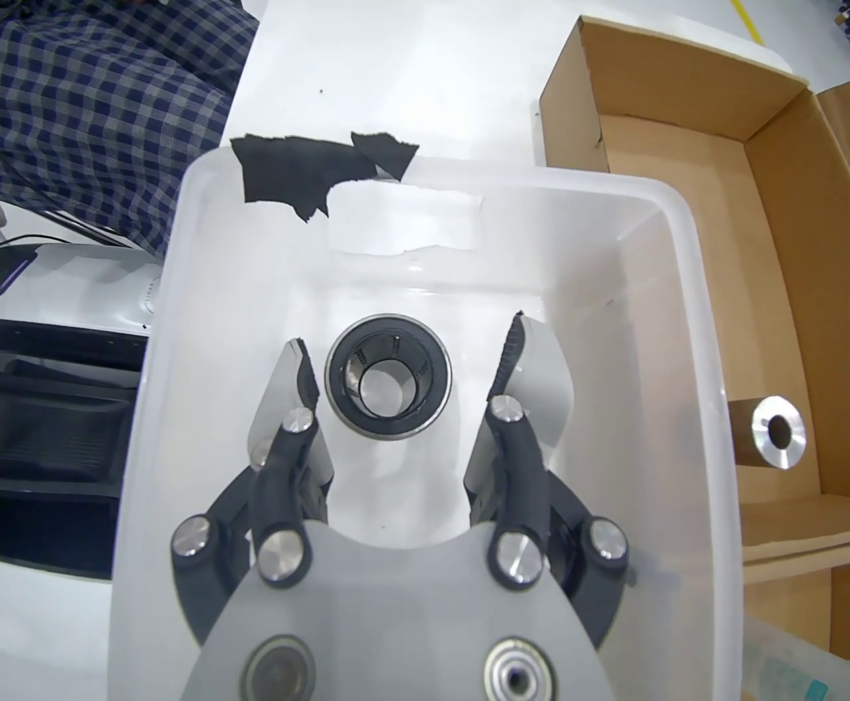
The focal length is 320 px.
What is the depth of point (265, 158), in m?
0.11
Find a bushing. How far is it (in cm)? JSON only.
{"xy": [339, 385], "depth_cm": 12.3}
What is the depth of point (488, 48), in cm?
26.8
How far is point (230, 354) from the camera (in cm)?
14.8
